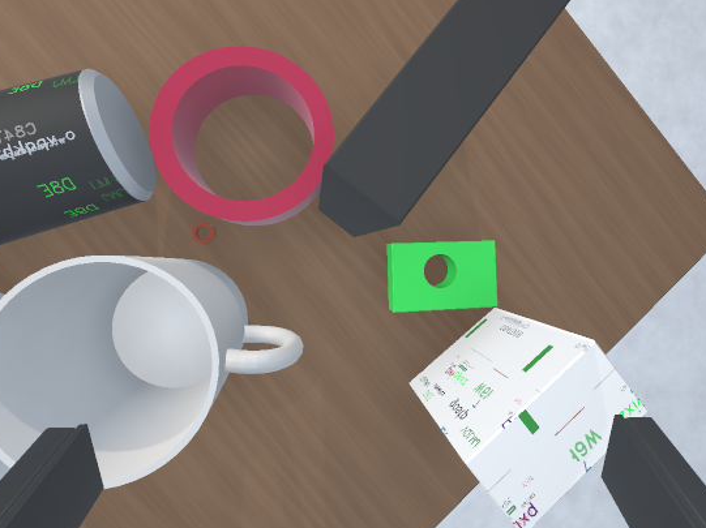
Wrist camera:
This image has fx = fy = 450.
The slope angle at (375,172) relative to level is 0°.
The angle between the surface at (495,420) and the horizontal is 90°.
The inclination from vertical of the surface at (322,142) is 90°.
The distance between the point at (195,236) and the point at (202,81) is 9.4 centimeters.
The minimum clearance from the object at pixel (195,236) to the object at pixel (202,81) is 0.6 centimeters.
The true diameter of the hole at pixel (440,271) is 2.2 centimeters.
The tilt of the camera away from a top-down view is 5°.
